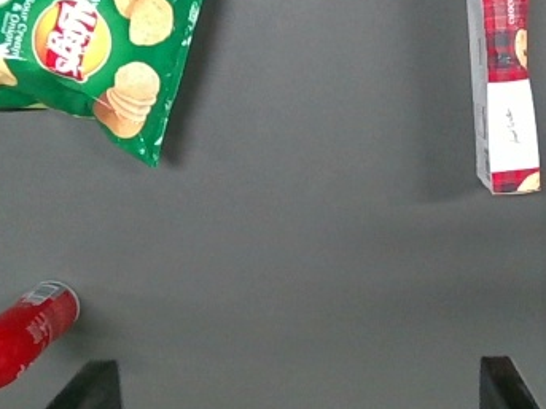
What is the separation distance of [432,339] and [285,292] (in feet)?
0.503

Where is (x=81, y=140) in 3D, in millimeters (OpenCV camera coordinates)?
(-179, -61, 604)

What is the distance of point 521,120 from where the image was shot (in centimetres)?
47.3

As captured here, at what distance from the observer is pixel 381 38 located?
21.86 inches

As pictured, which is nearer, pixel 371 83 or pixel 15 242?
pixel 371 83

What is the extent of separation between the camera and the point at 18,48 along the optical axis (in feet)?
1.699

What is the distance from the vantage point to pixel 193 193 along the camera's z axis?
604 millimetres

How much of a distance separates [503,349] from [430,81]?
0.277m

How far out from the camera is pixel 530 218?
576 millimetres

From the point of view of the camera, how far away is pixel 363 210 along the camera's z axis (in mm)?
591

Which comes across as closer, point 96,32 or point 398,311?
point 96,32

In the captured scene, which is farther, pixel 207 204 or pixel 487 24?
pixel 207 204

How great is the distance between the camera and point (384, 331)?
0.614 metres

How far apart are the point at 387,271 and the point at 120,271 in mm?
261

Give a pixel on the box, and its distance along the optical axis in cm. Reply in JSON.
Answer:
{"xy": [502, 42], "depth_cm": 45.9}

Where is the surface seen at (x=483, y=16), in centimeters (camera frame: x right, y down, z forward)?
(16.6, -14.9, 46.5)

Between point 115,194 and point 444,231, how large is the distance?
319 mm

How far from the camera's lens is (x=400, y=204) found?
23.07 inches
